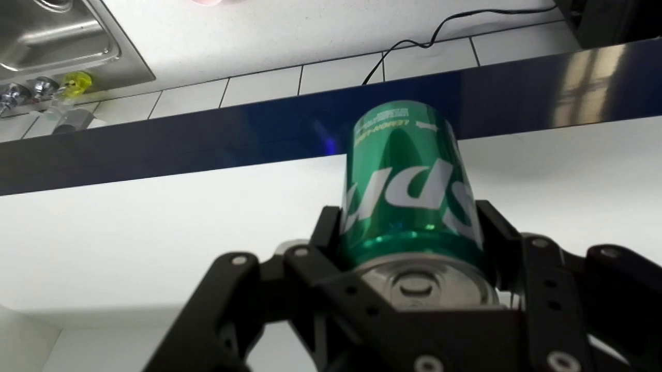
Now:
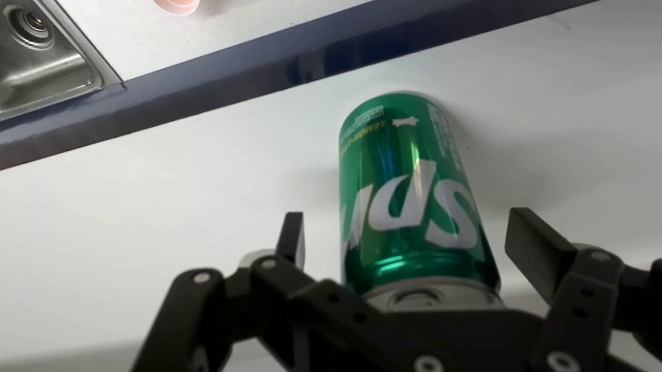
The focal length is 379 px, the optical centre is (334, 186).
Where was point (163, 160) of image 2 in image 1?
[224, 189]
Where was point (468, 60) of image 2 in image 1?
hidden
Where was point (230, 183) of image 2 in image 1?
[271, 208]
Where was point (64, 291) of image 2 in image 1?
[118, 265]
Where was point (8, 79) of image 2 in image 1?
[23, 37]
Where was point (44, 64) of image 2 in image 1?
[60, 26]
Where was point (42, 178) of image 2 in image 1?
[129, 192]
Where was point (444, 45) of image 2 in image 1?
hidden
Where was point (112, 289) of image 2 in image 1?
[157, 268]
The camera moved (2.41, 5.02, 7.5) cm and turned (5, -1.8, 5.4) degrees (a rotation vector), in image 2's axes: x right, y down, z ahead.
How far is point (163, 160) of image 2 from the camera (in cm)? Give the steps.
In image 1: (224, 189)
Lens distortion: small
Corrected for the turn = (224, 189) rotated by (-5, 1.8, -5.4) degrees = (239, 232)
Disparity in x = 239 - 163 = 76 px
Pixels from centre = 239 - 334 = -95 px
Depth = (focal length * move right - pixels from centre * move ahead) / disparity = (379 * 2.41 - (-95) * 7.5) / 76 = (913.39 - (-712.5)) / 76 = 1625.89 / 76 = 21.4 cm
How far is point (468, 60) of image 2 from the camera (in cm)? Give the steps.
In image 1: hidden, so can't triangulate
Depth by eye ≈ 17.5 cm
